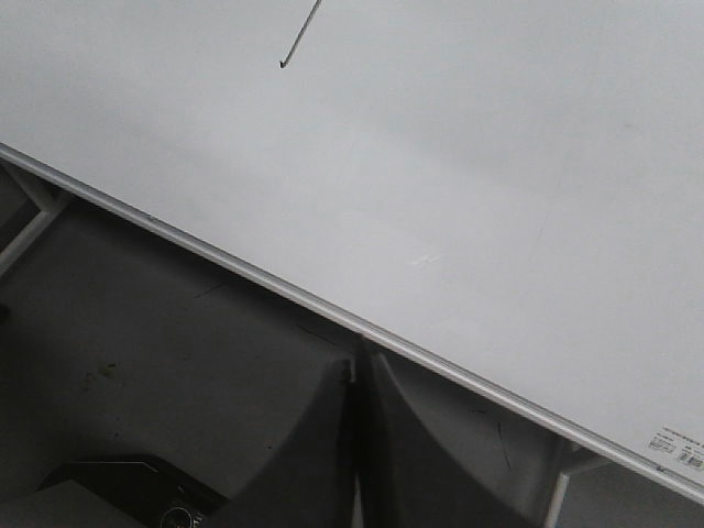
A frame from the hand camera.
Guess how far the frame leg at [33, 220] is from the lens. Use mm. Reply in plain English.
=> That's 1329 millimeters.
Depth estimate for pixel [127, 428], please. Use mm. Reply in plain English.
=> I'd say 1136 millimeters.
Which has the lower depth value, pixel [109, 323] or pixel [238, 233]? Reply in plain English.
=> pixel [238, 233]
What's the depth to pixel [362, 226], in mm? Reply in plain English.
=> That's 471 millimeters.
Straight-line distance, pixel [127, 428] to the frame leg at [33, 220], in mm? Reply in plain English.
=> Around 572 millimeters, point to point.
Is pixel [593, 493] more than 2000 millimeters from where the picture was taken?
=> No.
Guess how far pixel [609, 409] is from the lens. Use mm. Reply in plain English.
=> It's roughly 454 millimeters from the lens.
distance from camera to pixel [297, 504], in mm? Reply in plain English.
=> The depth is 65 millimeters.
